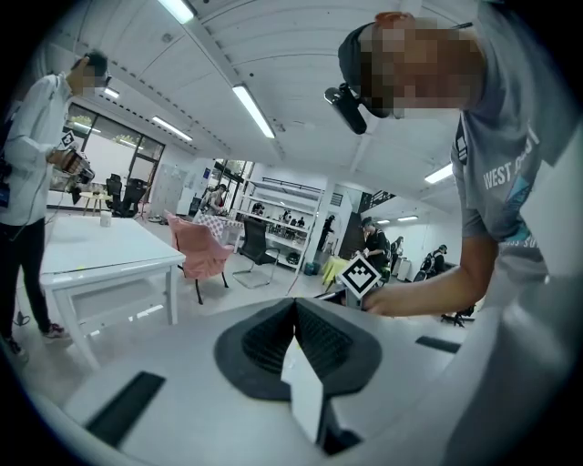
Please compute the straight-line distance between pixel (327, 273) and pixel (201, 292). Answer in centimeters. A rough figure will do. About 196 centimeters
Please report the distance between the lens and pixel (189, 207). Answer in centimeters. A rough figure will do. About 437 centimeters
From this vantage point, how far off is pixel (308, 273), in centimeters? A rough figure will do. About 308 centimeters
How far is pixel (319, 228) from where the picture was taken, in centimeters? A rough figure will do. About 327 centimeters
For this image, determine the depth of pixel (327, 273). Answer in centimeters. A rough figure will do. About 235 centimeters
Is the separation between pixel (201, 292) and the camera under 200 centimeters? Yep
